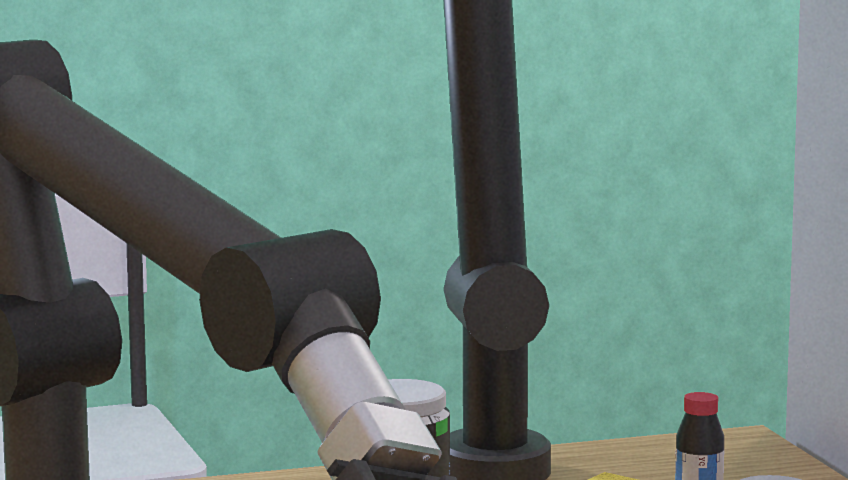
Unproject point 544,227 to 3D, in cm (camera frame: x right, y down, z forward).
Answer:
(25.8, -2.7, 433.6)

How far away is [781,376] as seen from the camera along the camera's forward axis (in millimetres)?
4613

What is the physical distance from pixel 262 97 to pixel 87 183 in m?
2.44

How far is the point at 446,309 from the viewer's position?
4.29m

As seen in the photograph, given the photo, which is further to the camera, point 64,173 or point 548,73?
point 548,73

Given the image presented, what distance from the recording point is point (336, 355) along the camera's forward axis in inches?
57.98

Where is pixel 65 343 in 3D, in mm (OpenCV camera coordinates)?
(-302, 87, 1707)

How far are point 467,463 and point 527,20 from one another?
2.42 metres

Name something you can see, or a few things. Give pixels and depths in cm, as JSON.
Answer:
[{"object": "bottle", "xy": [700, 439], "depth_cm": 178.7}]

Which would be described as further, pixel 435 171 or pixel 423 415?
pixel 435 171

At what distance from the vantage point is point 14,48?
68.43 inches

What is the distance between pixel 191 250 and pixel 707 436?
0.51m

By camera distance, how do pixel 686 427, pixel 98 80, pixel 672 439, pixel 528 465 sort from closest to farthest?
1. pixel 686 427
2. pixel 528 465
3. pixel 672 439
4. pixel 98 80

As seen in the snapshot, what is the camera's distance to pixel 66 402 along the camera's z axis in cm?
172.7

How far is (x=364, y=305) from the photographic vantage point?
1.54 meters

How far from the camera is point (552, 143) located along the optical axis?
4305 millimetres

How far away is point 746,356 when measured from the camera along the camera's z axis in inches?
179.96

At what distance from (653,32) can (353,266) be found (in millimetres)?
2885
